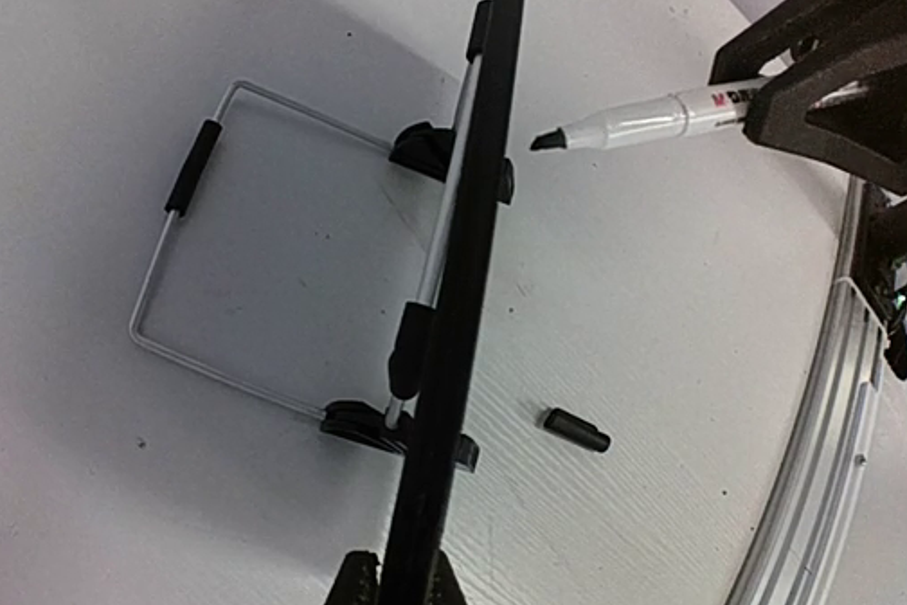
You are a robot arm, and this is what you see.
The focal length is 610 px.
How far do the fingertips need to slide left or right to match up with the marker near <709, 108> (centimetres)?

About 7 cm right.

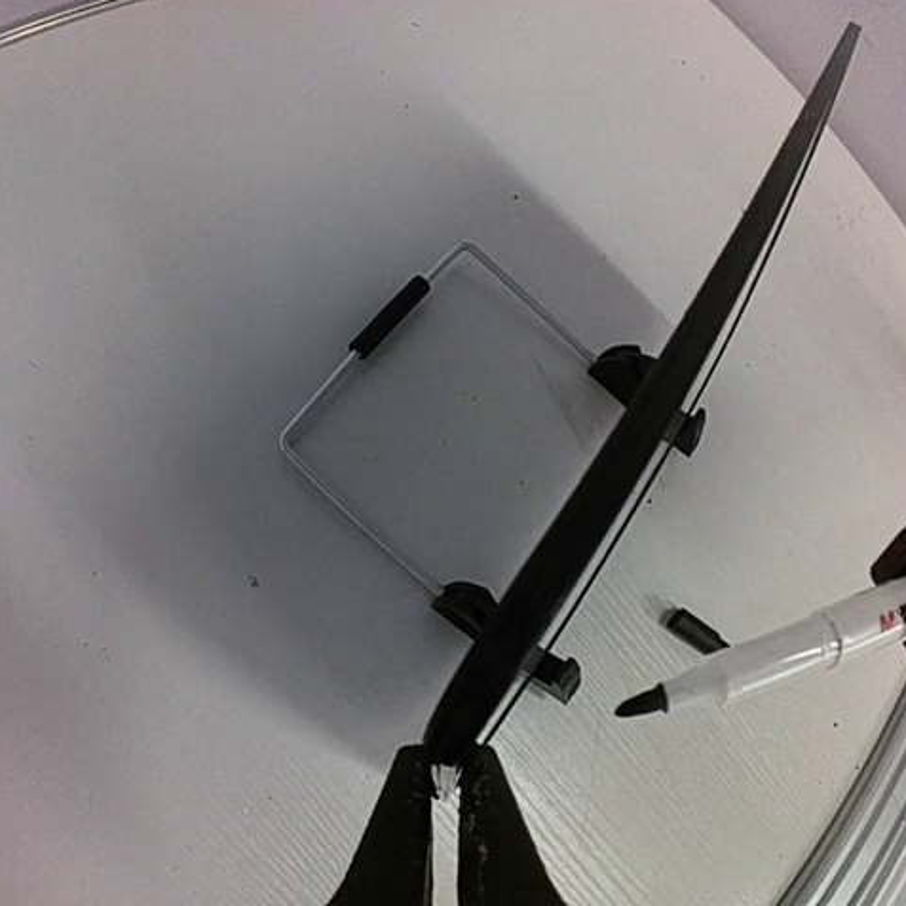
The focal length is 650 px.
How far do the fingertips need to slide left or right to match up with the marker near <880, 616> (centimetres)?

About 7 cm right.

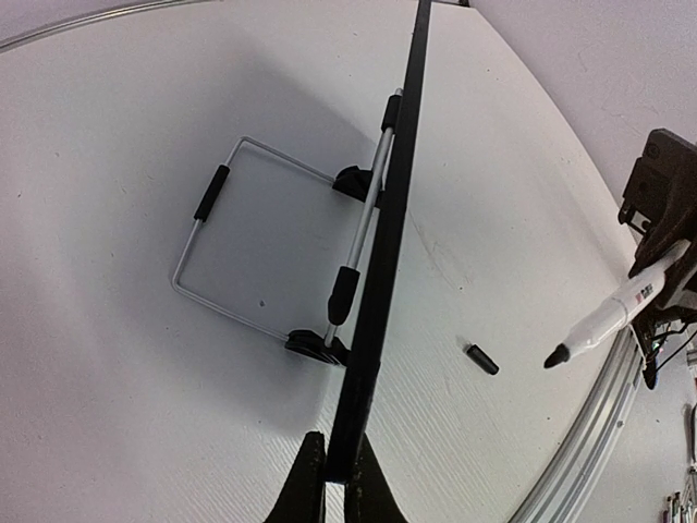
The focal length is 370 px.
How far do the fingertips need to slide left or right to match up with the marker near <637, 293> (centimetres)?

About 9 cm right.

